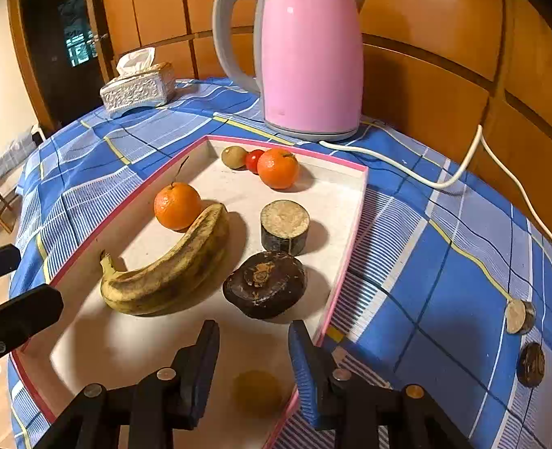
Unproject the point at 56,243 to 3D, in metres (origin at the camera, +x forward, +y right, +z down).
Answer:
(0.195, -0.239, 0.010)

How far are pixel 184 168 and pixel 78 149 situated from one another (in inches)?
13.20

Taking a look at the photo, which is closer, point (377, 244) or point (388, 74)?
point (377, 244)

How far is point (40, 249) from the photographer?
0.181 meters

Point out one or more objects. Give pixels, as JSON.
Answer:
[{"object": "pink-rimmed white tray", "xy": [340, 269]}]

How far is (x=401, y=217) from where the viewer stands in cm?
21.6

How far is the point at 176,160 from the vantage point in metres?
0.241

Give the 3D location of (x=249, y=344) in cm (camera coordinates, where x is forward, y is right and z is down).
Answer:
(13.7, -1.5, 7.2)

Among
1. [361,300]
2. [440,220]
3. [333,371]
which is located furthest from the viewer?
[440,220]

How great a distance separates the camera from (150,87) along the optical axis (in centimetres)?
46.4

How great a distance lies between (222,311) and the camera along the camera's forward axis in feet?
0.498

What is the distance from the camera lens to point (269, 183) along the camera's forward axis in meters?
0.231

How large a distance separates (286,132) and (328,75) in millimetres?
97

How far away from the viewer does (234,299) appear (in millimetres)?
138

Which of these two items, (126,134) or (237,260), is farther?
(126,134)

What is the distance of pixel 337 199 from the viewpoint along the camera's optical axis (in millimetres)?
233

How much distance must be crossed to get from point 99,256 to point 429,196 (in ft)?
1.120

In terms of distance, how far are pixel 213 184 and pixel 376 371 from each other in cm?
22.2
